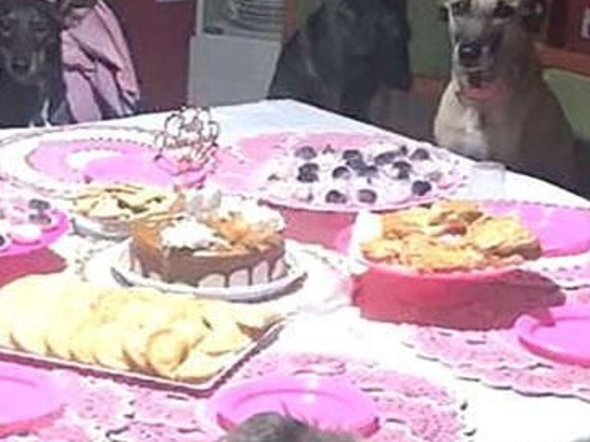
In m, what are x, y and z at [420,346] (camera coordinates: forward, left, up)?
(1.82, -0.13, -0.13)

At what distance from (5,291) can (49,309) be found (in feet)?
0.26

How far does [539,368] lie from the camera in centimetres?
178

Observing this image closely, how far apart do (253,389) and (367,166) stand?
694 mm

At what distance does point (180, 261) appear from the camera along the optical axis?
75.0 inches

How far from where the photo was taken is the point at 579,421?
1.67 meters

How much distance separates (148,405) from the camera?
1.64 m

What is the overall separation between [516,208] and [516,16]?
699mm

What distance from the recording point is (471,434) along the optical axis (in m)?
1.62

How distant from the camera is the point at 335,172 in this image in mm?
2261

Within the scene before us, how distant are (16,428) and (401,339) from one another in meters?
0.48

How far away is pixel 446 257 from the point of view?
6.38 ft

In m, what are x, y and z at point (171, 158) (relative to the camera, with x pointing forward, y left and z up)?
(2.40, 0.18, 0.09)

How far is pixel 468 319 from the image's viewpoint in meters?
1.91

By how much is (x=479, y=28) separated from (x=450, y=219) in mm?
861

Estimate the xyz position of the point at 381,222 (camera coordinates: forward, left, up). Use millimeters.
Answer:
(2066, -103, -3)

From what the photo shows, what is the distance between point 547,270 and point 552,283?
5cm

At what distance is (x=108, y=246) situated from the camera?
2.07 metres
